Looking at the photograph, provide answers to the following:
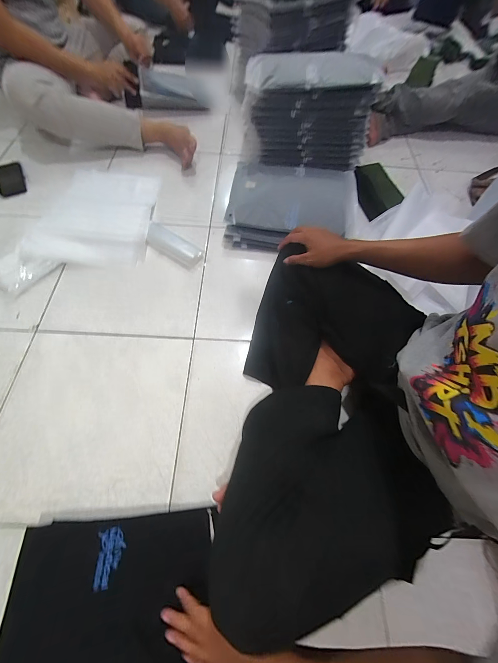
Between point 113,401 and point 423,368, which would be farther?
point 113,401

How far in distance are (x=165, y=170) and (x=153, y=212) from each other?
9.08 inches

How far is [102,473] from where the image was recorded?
0.517 metres

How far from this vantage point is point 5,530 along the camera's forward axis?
1.534 feet

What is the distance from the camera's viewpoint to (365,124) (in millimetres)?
777

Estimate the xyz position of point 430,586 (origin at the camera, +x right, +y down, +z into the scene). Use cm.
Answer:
(33.4, 47.1, 45.4)

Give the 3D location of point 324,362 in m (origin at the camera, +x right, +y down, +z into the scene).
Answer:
(0.168, 0.070, 0.555)

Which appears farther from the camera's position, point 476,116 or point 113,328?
point 476,116

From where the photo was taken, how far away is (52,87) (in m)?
0.844

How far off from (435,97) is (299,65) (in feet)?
2.242

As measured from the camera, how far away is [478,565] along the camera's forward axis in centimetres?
46.6

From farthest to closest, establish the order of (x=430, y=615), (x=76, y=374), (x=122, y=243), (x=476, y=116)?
(x=476, y=116), (x=122, y=243), (x=76, y=374), (x=430, y=615)

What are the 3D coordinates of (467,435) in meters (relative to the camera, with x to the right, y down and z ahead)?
(0.204, 0.097, 0.230)

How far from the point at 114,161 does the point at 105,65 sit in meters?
0.446

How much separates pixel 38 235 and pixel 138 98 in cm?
78.8

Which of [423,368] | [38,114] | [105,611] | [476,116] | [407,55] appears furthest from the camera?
[407,55]

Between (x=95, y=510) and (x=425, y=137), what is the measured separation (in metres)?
1.692

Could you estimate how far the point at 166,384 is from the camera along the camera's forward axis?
0.600 meters

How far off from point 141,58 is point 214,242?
0.928 metres

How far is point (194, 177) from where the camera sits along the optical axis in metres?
0.928

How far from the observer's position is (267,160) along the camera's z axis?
0.892m

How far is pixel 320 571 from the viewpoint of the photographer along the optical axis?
361 millimetres

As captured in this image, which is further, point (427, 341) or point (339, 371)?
point (339, 371)
